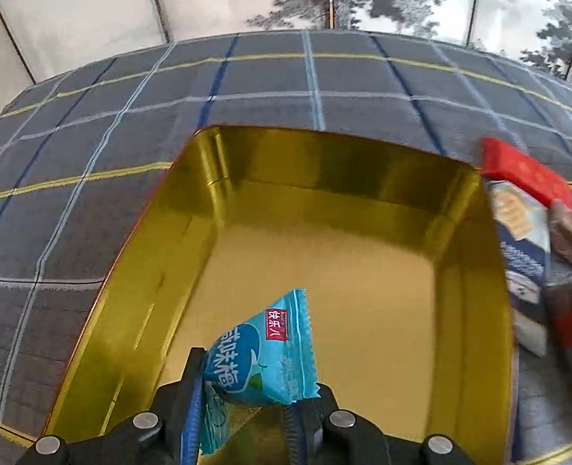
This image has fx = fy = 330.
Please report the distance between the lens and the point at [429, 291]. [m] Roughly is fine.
It's 0.18m away.

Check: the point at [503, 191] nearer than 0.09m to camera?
Nope

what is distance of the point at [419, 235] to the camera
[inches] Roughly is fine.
Depth: 8in.

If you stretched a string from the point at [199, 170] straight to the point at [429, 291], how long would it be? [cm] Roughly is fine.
About 16cm apart.

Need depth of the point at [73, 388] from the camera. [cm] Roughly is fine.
11cm.

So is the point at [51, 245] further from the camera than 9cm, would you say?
Yep

